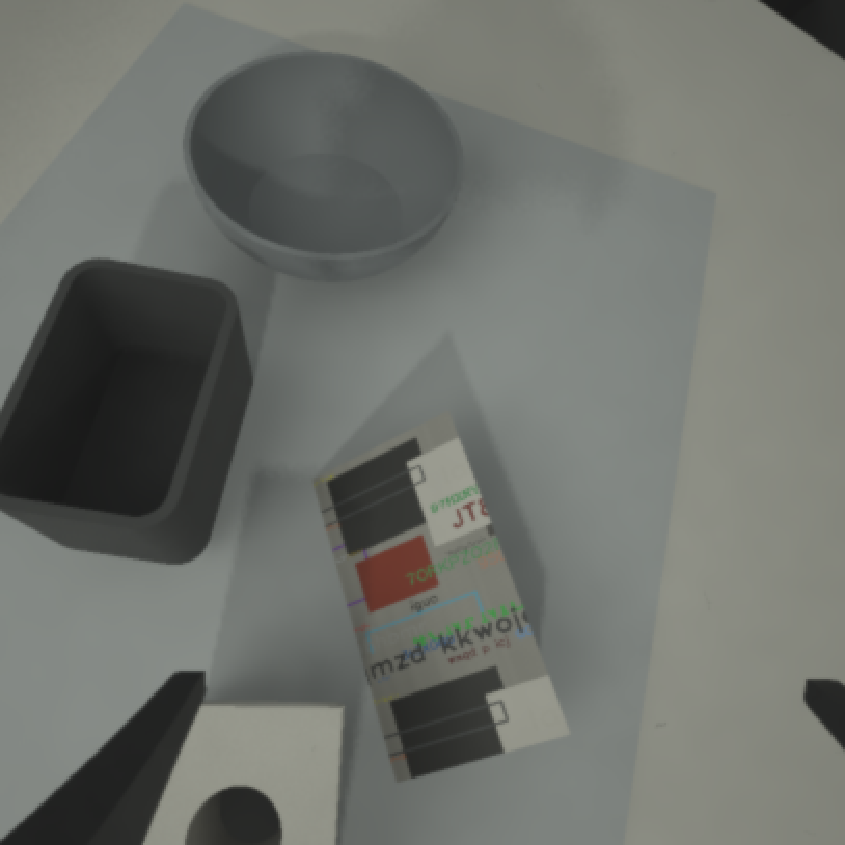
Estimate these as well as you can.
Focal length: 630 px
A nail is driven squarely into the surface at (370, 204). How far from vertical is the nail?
0°
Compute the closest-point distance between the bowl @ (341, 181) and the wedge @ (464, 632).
67 millimetres
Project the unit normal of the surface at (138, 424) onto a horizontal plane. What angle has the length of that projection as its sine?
0°
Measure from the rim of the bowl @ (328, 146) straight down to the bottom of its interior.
38 millimetres
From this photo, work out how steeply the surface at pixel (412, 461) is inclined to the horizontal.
37°
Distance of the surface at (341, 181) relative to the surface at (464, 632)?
213 millimetres
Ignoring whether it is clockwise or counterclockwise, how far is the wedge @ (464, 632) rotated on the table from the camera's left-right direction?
71°
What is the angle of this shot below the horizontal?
66°
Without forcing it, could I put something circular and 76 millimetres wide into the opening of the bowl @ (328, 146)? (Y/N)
Y
